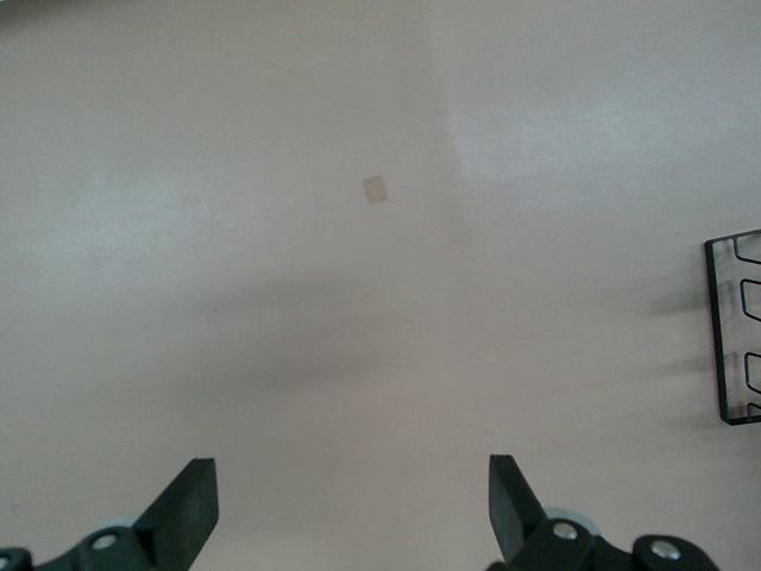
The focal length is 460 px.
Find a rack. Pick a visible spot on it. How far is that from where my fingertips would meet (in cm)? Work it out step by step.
Where the fingertips would meet: pixel (355, 464), depth ≈ 16.4 cm
Rack: pixel (734, 333), depth ≈ 53.7 cm
Forward = object depth - fingertip depth = 53.7 - 16.4 = 37.3 cm
Right of the fingertips ≈ 42.2 cm
Down from the fingertips ≈ -1.2 cm
Distance = sqrt(forward^2 + right^2 + down^2) = sqrt(37.3^2 + 42.2^2 + (-1.2)^2) = 56.3 cm
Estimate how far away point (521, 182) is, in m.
0.52
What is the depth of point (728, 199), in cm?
51.1
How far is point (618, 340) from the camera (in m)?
0.55
